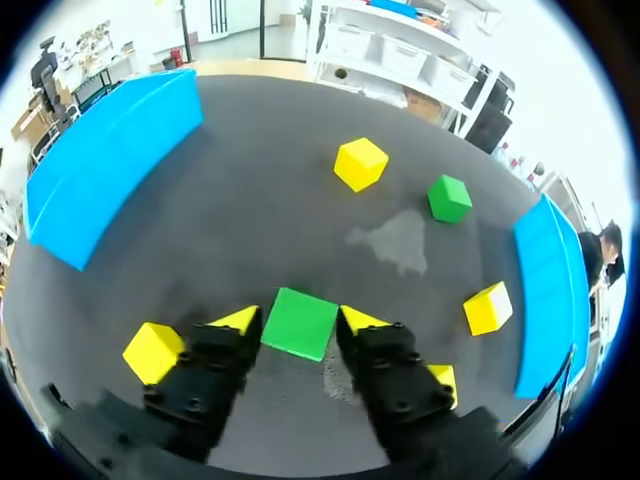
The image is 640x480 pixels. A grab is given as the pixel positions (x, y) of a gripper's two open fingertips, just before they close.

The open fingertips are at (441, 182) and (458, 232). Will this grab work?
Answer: Yes

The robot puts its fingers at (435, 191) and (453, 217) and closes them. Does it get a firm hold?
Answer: No

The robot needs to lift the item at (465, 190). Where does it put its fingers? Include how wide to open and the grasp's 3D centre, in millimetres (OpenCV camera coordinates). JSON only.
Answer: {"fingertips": [[422, 180], [467, 228]], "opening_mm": 64, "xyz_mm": [129, -28, 166]}

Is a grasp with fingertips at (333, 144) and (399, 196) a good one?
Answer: Yes

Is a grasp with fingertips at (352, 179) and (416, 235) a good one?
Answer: No

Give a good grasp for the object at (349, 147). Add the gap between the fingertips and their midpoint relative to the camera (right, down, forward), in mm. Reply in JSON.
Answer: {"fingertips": [[317, 151], [400, 192]], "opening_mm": 81, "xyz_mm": [44, -54, 172]}

